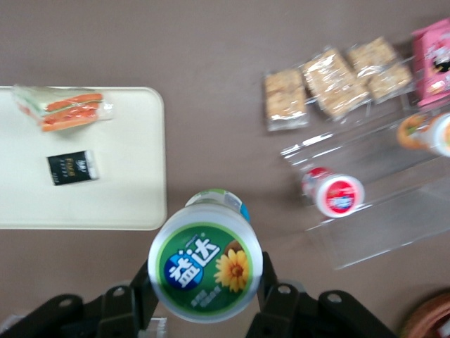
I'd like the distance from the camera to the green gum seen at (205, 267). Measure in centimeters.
12.4 cm

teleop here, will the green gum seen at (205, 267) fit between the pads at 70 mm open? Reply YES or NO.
YES

